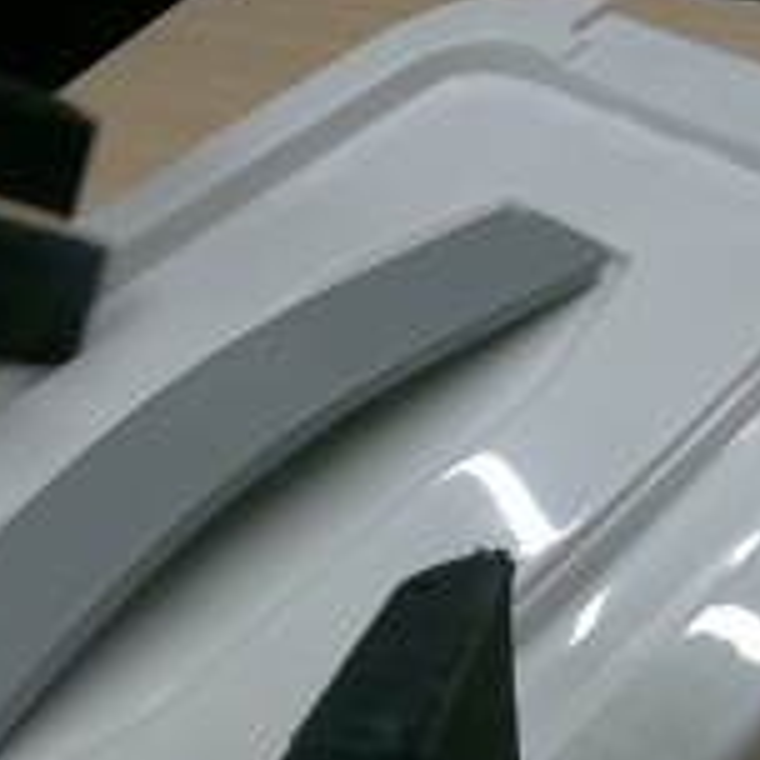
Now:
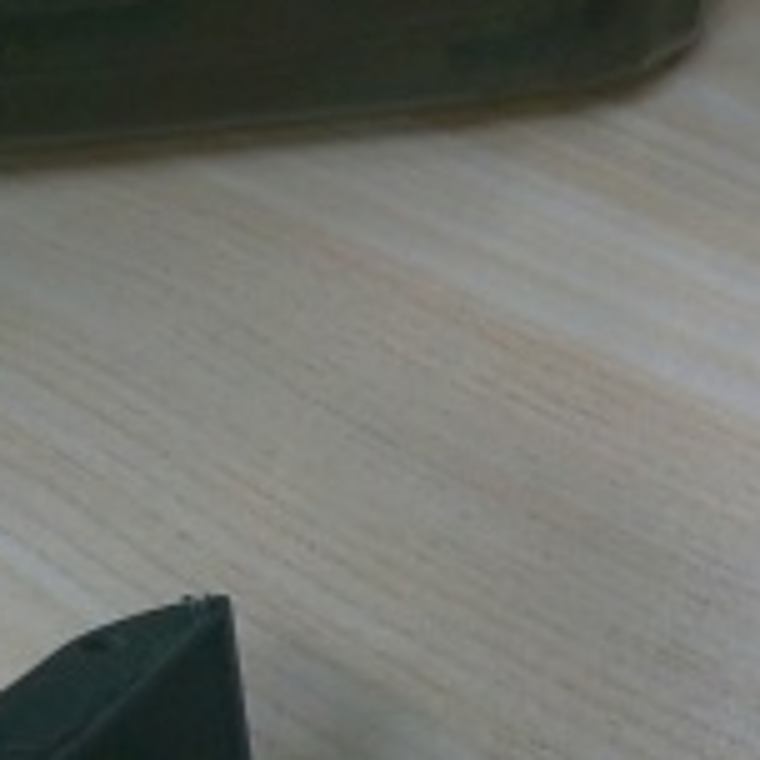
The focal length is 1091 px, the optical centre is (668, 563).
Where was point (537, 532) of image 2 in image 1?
out of view
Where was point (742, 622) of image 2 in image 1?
out of view
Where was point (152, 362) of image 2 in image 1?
out of view
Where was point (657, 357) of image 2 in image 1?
out of view
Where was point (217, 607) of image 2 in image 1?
on the gripper
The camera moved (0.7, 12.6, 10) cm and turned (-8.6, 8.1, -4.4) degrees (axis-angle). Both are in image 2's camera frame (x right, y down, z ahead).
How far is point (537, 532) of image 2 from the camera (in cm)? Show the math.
Match in image 1: out of view, so can't triangulate
Depth by eye: about 11.1 cm
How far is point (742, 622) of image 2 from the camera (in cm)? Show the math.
Match in image 1: out of view, so can't triangulate
Depth by eye: about 10.6 cm
